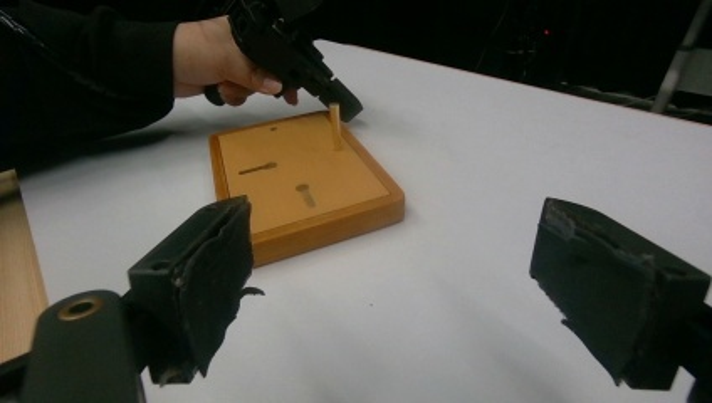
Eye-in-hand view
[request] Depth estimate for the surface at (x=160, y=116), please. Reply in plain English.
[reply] Looks like 36.0 cm.
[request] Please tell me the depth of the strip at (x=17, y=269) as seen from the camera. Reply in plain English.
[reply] Depth: 24.6 cm.
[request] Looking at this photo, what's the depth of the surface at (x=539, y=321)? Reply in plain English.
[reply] 18.7 cm from the camera.
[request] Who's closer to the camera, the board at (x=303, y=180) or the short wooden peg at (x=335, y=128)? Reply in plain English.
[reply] The board.
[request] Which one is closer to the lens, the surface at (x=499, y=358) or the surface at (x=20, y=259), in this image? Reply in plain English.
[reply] The surface at (x=499, y=358) sits closer.
